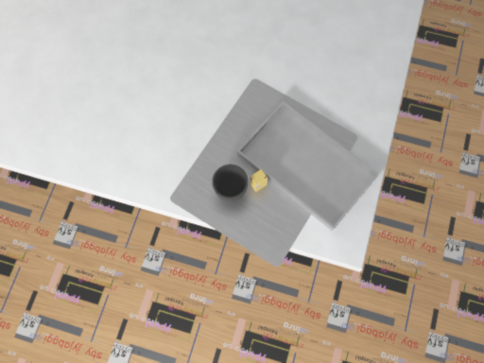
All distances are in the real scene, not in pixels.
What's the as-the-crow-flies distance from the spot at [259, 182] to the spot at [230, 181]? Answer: Roughly 8 cm.
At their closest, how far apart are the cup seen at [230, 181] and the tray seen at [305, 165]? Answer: Roughly 3 cm.
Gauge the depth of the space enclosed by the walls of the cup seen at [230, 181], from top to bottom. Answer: Roughly 6 cm.
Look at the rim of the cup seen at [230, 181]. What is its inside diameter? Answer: Roughly 6 cm.
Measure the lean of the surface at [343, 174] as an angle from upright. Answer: Roughly 90°.
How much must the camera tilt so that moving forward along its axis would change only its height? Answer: Roughly 18°.
